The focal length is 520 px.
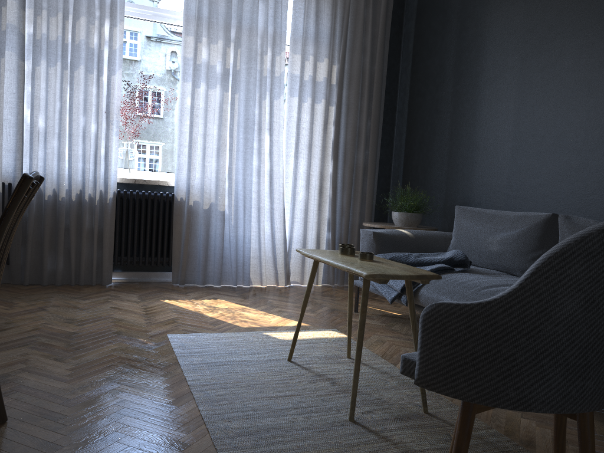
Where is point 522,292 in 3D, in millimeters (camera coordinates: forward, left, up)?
(1139, -480, -126)

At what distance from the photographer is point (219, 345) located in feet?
8.77

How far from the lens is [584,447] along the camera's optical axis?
1255mm

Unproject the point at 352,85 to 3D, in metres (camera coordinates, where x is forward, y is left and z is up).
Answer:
(4.62, -0.45, 1.32)

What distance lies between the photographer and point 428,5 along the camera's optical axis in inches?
180

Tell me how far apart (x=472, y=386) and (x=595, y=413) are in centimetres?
129

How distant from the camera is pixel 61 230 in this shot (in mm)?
3862

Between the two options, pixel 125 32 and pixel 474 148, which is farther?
pixel 125 32

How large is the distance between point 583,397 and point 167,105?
13.2 feet

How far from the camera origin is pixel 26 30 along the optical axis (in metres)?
3.69

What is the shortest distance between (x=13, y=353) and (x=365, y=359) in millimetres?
1644

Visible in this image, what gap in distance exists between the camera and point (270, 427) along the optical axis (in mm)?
1781

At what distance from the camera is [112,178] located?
3.99 metres

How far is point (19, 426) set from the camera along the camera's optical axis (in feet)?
5.51

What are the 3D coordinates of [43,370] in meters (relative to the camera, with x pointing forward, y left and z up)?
(2.18, 1.08, -0.57)

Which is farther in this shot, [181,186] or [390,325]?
[181,186]

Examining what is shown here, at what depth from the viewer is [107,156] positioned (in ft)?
12.9

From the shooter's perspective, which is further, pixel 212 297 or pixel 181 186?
pixel 181 186

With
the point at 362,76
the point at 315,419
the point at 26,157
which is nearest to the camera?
the point at 315,419

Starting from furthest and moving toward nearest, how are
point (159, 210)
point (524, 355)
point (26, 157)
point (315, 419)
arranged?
point (159, 210), point (26, 157), point (315, 419), point (524, 355)

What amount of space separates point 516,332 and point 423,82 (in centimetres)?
384

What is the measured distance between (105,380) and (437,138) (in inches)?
130

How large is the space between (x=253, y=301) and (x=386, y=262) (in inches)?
72.6
